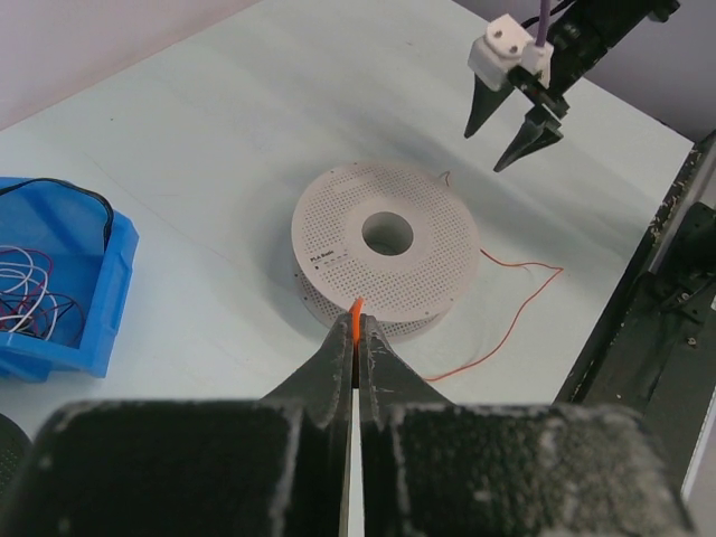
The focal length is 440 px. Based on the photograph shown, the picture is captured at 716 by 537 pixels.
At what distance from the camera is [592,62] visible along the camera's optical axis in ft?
1.350

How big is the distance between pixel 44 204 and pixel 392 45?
56.7 cm

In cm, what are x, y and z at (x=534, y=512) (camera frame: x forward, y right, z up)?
(3.0, 1.2, -1.7)

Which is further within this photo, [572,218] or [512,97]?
[512,97]

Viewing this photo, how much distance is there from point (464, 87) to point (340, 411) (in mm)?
718

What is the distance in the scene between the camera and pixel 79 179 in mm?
516

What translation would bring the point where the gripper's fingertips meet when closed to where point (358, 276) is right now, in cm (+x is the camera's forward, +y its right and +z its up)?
(28.1, -0.1, 1.3)

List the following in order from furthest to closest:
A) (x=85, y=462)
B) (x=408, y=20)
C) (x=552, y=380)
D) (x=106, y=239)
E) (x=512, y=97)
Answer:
(x=408, y=20) > (x=512, y=97) > (x=552, y=380) > (x=106, y=239) > (x=85, y=462)

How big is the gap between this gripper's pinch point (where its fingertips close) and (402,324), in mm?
278

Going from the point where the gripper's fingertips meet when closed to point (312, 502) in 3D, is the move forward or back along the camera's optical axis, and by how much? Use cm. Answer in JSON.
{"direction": "back", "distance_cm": 9.9}

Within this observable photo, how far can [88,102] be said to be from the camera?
574 millimetres

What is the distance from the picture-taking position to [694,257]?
0.562 meters

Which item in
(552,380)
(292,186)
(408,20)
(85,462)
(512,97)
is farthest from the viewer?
(408,20)

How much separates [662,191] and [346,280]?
534 mm

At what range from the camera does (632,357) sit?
50.1cm

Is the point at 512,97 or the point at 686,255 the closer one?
the point at 686,255

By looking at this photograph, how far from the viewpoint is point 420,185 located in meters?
0.496

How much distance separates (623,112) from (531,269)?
0.393m

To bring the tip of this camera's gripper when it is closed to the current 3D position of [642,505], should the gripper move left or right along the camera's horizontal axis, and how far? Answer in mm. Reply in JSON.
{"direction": "right", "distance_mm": 21}

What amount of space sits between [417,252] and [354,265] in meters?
0.070

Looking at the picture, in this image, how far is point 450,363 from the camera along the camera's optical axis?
0.470m

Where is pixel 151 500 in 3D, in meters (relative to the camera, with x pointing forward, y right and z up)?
(0.030, -0.015, -0.016)

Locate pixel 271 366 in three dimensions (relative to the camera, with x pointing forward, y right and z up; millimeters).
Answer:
(442, -92, -95)

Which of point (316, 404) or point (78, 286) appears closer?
point (316, 404)

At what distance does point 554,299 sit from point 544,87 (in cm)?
24.9

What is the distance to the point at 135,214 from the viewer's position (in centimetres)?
50.4

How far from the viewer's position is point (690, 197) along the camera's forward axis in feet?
2.128
